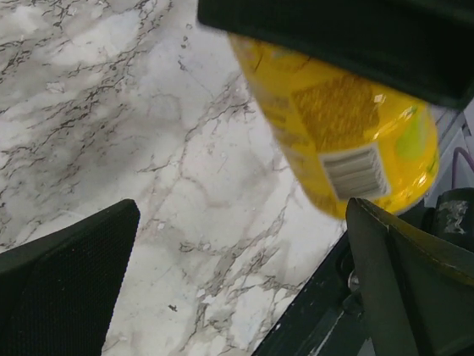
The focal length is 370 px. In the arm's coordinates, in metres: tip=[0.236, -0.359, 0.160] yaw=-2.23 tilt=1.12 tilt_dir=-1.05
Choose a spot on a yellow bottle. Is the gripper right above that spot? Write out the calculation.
Yellow bottle: at (354, 130)
Spot straight below the gripper: (117, 203)
Error right in the picture ≈ 0.018 m
Error up in the picture ≈ 0.028 m
Picture right, in the arm's axes = (cos(yaw), sin(yaw)) = (cos(-2.23), sin(-2.23)) = (-0.612, -0.790)
Picture up, in the arm's axes = (-sin(yaw), cos(yaw)) = (0.790, -0.612)
Move = error right × picture right + error up × picture up = 0.018 × (-0.612, -0.790) + 0.028 × (0.790, -0.612) = (0.011, -0.031) m
New position = tip + move = (0.236, -0.359) + (0.011, -0.031) = (0.247, -0.390) m
Distance to move = √(0.011² + (-0.031)²) = 0.033 m
Lined up (within 0.02 m)? 0.033 ≥ 0.02, so no
